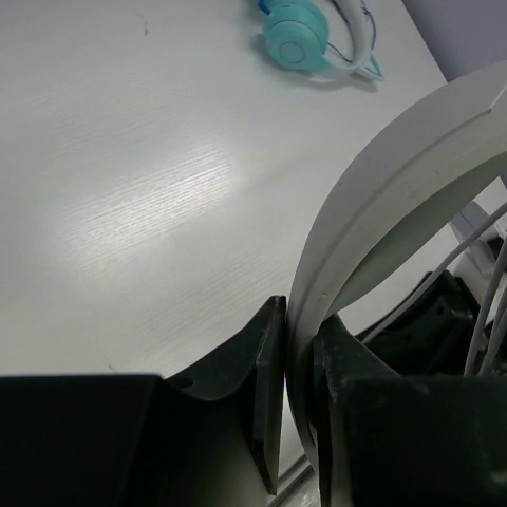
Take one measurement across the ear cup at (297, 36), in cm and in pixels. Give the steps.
True size ≈ 8.1 cm
Opposite edges: (264, 36), (327, 36)
Size in pixels = 327 - 264 = 63 px
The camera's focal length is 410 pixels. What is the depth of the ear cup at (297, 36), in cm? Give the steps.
Depth = focal length × true size / size in pixels = 410 × 8.1 / 63 = 52.7 cm
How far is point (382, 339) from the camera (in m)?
0.318
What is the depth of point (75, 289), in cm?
39.3
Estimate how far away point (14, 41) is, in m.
0.414
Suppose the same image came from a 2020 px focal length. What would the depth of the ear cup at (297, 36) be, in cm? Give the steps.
Depth = focal length × true size / size in pixels = 2020 × 8.1 / 63 = 259.7 cm
